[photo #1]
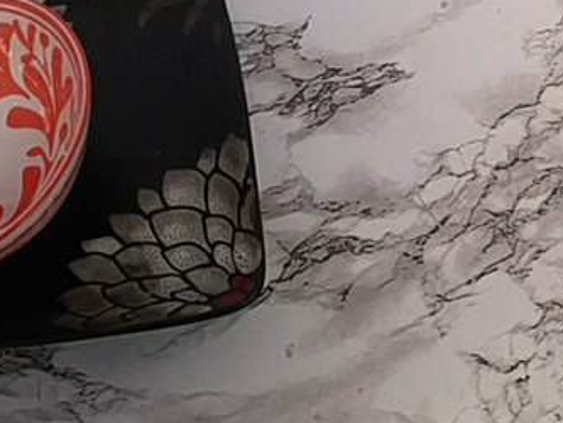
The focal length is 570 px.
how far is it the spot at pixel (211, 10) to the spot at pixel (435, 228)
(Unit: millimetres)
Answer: 136mm
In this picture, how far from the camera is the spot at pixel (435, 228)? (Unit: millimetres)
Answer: 239mm
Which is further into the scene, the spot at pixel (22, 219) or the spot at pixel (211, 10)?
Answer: The spot at pixel (211, 10)
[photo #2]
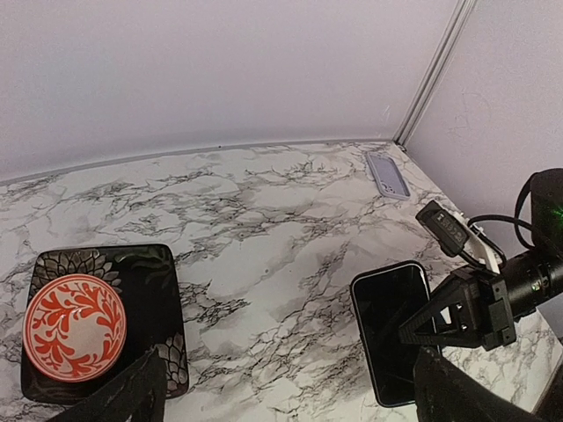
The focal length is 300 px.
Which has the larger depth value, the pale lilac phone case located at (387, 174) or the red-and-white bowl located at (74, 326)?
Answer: The pale lilac phone case
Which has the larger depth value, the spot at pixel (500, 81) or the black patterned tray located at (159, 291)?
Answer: The spot at pixel (500, 81)
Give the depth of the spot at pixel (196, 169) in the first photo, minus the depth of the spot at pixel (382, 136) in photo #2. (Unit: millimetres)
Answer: -576mm
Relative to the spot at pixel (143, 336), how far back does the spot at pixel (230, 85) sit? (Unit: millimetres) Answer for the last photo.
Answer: 226mm
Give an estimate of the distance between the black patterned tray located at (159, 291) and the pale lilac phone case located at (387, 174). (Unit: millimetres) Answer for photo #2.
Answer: 539mm
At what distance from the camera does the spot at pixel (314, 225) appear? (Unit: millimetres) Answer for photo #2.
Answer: 483mm
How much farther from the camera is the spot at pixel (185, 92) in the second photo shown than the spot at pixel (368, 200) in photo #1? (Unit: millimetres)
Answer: 237mm
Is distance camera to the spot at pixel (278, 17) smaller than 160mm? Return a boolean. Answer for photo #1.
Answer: False
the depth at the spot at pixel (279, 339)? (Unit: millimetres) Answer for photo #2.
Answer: 334mm
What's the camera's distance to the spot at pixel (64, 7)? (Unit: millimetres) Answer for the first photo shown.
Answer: 253mm
